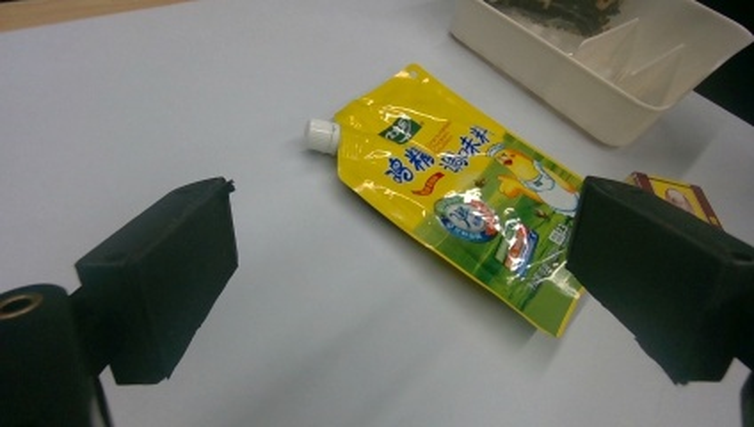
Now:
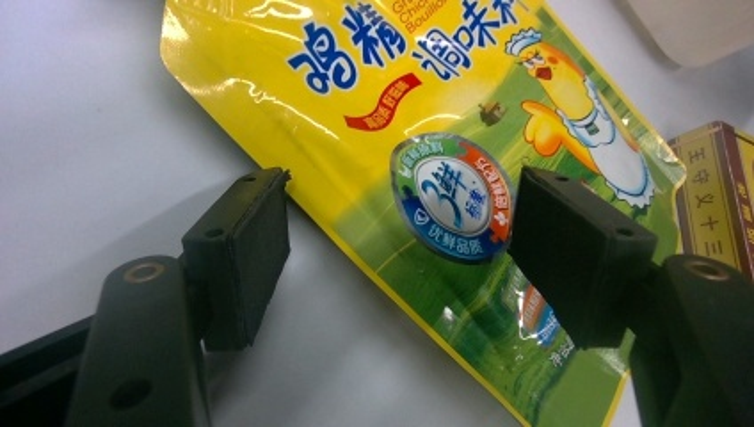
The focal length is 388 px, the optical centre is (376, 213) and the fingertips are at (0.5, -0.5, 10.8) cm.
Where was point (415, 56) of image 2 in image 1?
[440, 164]
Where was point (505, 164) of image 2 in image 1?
[490, 203]
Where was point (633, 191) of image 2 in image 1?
[568, 209]
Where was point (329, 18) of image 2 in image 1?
[398, 154]
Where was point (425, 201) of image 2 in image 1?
[452, 220]
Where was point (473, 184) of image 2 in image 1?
[475, 213]
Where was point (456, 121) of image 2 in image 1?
[463, 188]
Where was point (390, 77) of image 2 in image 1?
[428, 174]
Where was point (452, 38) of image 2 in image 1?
[457, 154]
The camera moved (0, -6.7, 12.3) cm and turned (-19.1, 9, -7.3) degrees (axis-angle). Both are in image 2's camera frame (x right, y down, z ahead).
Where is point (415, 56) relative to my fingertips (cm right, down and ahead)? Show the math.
Same point in image 1: (440, 164)
Lens distortion: small
With the camera's turn undone = (440, 164) rotated by (19.1, -9, 7.3) degrees = (396, 29)
Parallax in y = 29 - 56 = -27 px
Pixels from centre = 29 - 213 = -184 px
Depth = (focal length * move down - pixels from centre * move ahead) / parallax = (388 * (-6.7) - (-184) * 12.3) / (-27) = (-2599.6 - (-2263.2)) / (-27) = -336.4 / (-27) = 12.5 cm
Right of the camera = (x - centre x) * depth / focal length = (415 - 376) * 12.5 / 388 = 1.3 cm
Down from the camera = (y - centre y) * depth / focal length = (56 - 213) * 12.5 / 388 = -5.1 cm
From the fingertips = (right, down, depth) - fingertips = (1.3, -5.1, 12.5) - (0.5, -0.5, 10.8) = (0.8, -4.6, 1.7) cm
Would the fingertips close on that exact spot? no
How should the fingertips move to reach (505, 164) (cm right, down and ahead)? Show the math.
Same point in image 1: (490, 203)
Lens distortion: small
With the camera's turn undone = (490, 203) rotated by (19.1, -9, 7.3) degrees = (439, 82)
Parallax in y = 82 - 164 = -82 px
Pixels from centre = 82 - 213 = -131 px
Depth = (focal length * move down - pixels from centre * move ahead) / parallax = (388 * (-6.7) - (-131) * 12.3) / (-82) = (-2599.6 - (-1611.3)) / (-82) = -988.3 / (-82) = 12.1 cm
Right of the camera = (x - centre x) * depth / focal length = (505 - 376) * 12.1 / 388 = 4.0 cm
Down from the camera = (y - centre y) * depth / focal length = (164 - 213) * 12.1 / 388 = -1.5 cm
From the fingertips = (right, down, depth) - fingertips = (4.0, -1.5, 12.1) - (0.5, -0.5, 10.8) = (3.5, -1.0, 1.3) cm
Would the fingertips close on that exact spot? no
